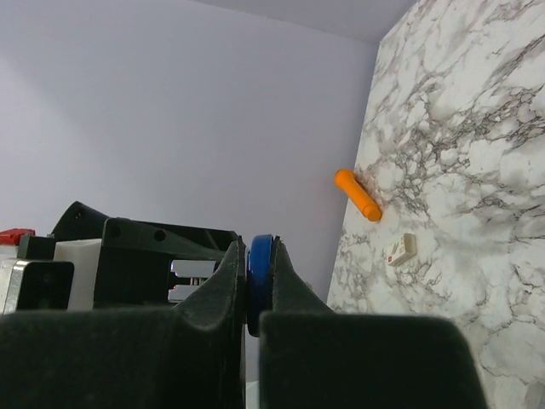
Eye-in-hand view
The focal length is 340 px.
Which of pixel x=22, y=37 and pixel x=504, y=221 is the camera farther from?
Options: pixel x=22, y=37 | pixel x=504, y=221
=> pixel x=22, y=37
Estimate how far from the lens pixel x=492, y=35 is.
Options: 181 mm | 397 mm
=> 397 mm
Is pixel x=456, y=15 further away from the camera than pixel x=238, y=286?
Options: Yes | No
=> Yes
Calculate the distance from pixel x=492, y=35 to pixel x=238, y=286.
Options: 971 mm | 2027 mm | 466 mm
=> 466 mm
